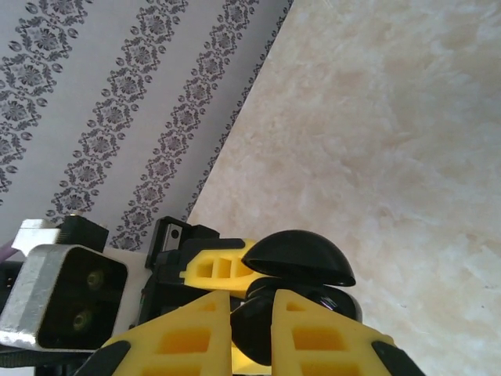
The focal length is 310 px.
Query: Planning a pinch grasp on the case lid: how wide is it in metres? Answer in a sentence.
Result: The real-world width of the case lid is close to 0.020 m.
Query: If you measured the case lid with a tape, what would you get along its longest side in metres? Answer in a sentence.
Result: Taking its longest dimension, the case lid measures about 0.039 m.
Query: Tell me the distance from the viewpoint to the black earbud. Use metres. Answer in a sentence.
Result: From the lens, the black earbud is about 0.091 m away.
